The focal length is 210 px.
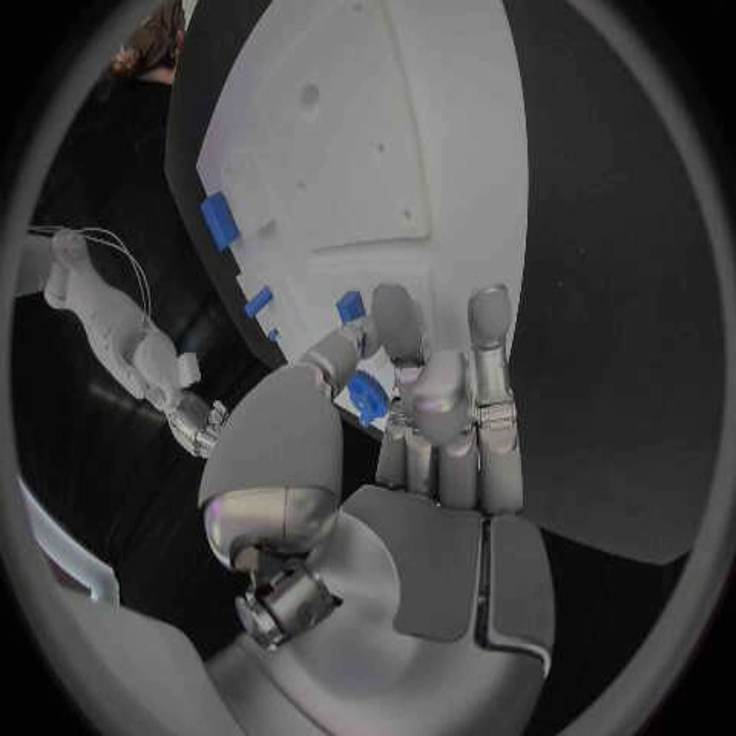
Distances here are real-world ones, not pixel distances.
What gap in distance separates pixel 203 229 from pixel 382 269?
0.484 m

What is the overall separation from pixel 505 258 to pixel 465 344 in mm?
54

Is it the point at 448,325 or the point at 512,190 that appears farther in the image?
the point at 448,325

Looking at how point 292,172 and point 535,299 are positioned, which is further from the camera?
point 292,172

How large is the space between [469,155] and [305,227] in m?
0.126

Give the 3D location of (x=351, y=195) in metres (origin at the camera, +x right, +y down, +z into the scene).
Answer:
(-0.010, -0.083, 0.106)

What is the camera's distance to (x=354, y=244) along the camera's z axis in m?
0.133

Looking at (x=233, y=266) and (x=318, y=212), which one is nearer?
(x=318, y=212)

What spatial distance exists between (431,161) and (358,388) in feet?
0.611

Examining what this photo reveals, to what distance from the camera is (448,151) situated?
0.067 m

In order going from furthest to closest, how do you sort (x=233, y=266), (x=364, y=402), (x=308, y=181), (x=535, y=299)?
1. (x=233, y=266)
2. (x=364, y=402)
3. (x=308, y=181)
4. (x=535, y=299)

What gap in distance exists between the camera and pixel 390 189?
0.092 m

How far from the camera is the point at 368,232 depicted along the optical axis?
0.116m

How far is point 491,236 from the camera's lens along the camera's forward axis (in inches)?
3.13

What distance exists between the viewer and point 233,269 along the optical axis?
1.121 feet

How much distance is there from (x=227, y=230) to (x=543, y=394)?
0.358m

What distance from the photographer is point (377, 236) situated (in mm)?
113

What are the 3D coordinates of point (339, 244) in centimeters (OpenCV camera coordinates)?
(-2.1, -7.0, 13.4)

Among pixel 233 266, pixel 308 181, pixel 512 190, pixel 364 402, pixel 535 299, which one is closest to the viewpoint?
pixel 512 190

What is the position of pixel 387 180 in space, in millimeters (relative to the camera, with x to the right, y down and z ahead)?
(9, -78, 89)

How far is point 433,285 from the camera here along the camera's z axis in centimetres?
11.5

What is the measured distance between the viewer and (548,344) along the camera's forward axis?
90 millimetres

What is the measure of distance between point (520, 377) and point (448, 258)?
3.15 inches
